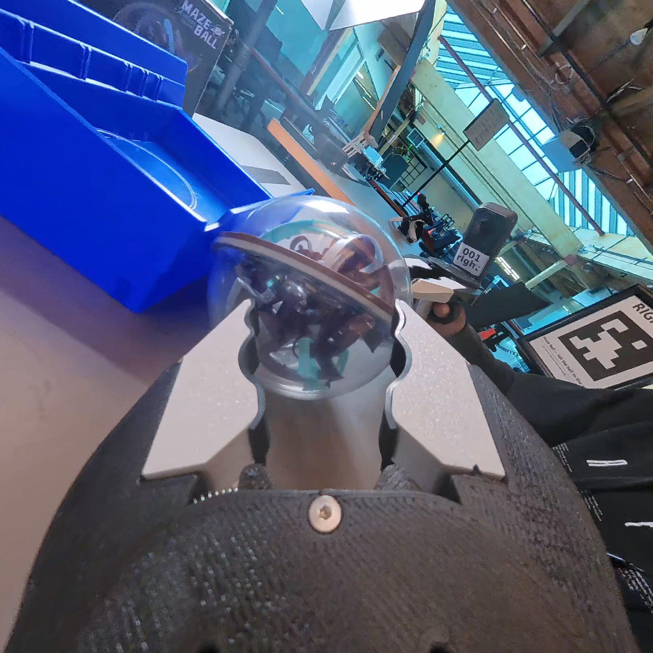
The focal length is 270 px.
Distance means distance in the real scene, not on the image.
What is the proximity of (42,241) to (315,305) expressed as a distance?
194 millimetres

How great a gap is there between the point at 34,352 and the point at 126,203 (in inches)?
3.76

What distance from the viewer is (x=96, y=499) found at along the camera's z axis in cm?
5.5

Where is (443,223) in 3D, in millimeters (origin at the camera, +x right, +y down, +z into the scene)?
(1579, -1391, 3692)

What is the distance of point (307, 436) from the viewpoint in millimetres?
241

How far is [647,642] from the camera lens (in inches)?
7.96

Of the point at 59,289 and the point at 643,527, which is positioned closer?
the point at 59,289

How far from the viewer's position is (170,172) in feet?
1.138

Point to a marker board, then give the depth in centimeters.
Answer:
(593, 342), 74.1 centimeters

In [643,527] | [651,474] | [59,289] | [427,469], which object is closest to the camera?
[427,469]

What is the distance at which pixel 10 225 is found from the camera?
181 mm

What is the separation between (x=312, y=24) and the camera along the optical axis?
3.977 meters

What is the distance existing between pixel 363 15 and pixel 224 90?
33.2 cm

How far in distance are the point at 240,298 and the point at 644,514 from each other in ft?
1.417

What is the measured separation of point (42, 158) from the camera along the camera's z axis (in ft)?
0.487

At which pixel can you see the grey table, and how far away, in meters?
(53, 371), 0.150 meters

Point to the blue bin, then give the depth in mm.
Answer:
(106,218), 161 mm

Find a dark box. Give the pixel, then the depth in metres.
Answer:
(197, 35), 0.326 metres

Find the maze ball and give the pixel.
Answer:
[311,282]

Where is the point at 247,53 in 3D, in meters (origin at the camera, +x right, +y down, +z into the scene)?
(-0.173, -0.599, 0.601)

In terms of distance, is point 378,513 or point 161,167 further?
point 161,167

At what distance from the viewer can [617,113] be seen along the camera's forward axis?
11.212ft
